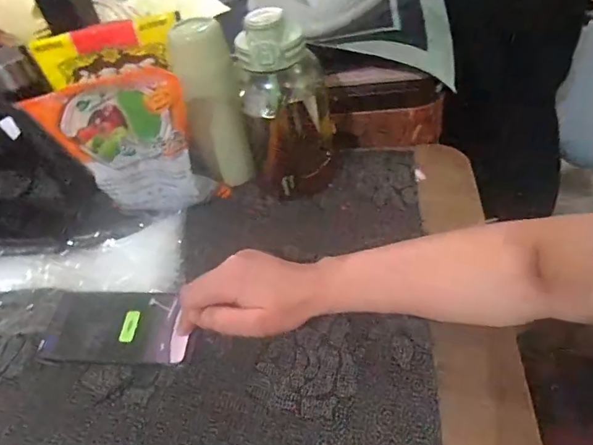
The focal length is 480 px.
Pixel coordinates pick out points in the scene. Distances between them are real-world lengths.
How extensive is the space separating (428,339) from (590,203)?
1.183 m

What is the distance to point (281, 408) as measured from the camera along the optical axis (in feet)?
1.366

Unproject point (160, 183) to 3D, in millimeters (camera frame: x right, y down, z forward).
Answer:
(-166, -48, 576)

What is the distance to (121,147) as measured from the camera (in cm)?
53.8

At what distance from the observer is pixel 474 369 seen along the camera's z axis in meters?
0.412

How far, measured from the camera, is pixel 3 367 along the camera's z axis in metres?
0.489

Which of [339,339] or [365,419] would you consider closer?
[365,419]

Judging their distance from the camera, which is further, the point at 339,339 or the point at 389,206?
the point at 389,206

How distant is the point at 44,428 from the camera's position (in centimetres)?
43.9

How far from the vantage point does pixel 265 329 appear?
41.1 cm

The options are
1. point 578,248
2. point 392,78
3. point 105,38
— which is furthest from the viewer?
point 392,78

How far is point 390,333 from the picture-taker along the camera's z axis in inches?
17.60

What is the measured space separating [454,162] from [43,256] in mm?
520

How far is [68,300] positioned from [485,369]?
0.422 metres

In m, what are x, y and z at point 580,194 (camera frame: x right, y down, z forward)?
(0.799, -0.079, 1.360)

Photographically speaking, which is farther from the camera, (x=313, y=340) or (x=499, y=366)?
(x=313, y=340)

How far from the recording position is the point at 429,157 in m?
0.614

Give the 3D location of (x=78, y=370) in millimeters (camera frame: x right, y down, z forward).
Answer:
(-213, 144, 469)

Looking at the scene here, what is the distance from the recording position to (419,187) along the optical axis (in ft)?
1.920

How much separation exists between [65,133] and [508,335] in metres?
0.489

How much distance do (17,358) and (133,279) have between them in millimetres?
137

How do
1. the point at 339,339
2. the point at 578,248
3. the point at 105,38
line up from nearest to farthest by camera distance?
the point at 578,248
the point at 339,339
the point at 105,38

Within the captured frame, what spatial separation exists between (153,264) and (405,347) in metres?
0.281
